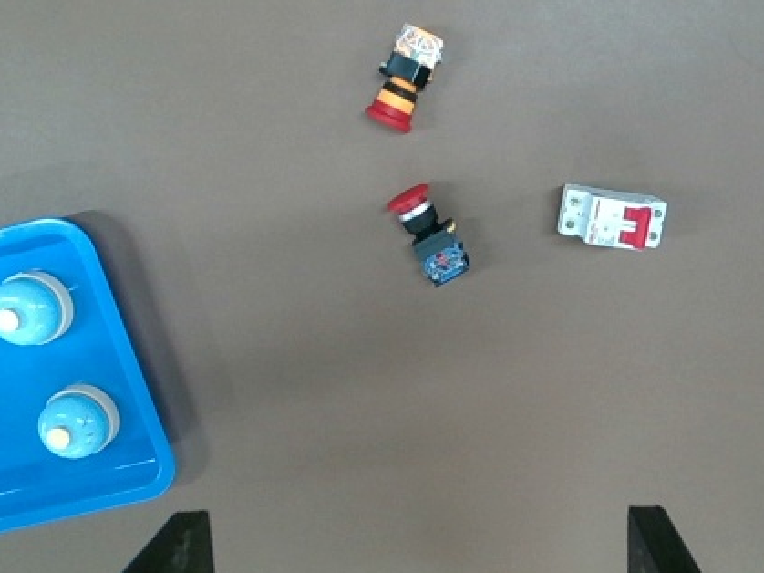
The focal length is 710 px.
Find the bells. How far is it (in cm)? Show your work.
Location: (26, 307)
Opposite edges: (30, 272), (30, 345)
Size in the image = 345 - 272 = 73 px
True size ~ 6.1 cm
Depth = focal length * true size / size in the image = 710 * 6.1 / 73 = 59.3 cm
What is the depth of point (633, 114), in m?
0.562
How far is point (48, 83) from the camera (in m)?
0.575
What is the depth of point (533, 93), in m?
0.562
